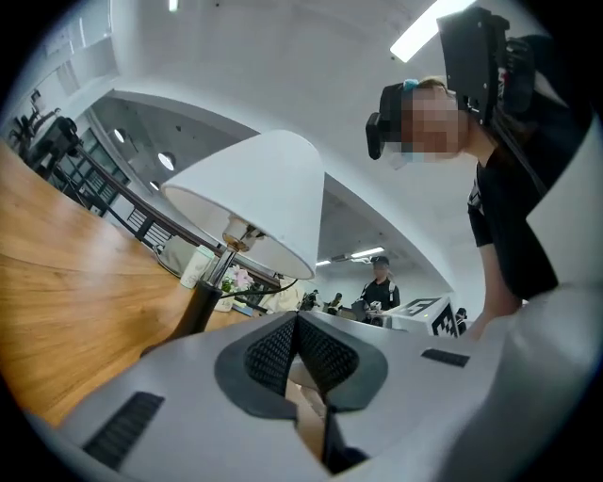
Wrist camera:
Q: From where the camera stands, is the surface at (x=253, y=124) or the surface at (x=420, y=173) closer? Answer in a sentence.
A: The surface at (x=253, y=124) is closer to the camera.
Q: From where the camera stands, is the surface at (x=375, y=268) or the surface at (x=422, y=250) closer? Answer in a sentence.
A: The surface at (x=375, y=268) is closer to the camera.
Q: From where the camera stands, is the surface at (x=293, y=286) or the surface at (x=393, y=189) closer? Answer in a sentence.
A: The surface at (x=293, y=286) is closer to the camera.
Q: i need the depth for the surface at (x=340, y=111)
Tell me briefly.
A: About 1.66 meters from the camera.
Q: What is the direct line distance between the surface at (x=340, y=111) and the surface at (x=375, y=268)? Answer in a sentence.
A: That's roughly 2.31 meters.
